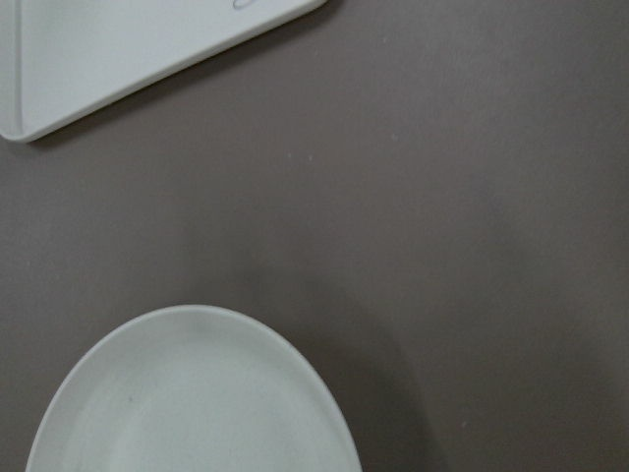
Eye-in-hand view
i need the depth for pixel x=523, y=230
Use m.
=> 0.229 metres
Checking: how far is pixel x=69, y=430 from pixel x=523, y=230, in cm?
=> 27.6 centimetres
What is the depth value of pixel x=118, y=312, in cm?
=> 29.5 centimetres
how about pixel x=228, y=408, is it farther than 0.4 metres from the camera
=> No
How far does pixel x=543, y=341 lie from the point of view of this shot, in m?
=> 0.214 metres
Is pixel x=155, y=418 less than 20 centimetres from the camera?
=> No
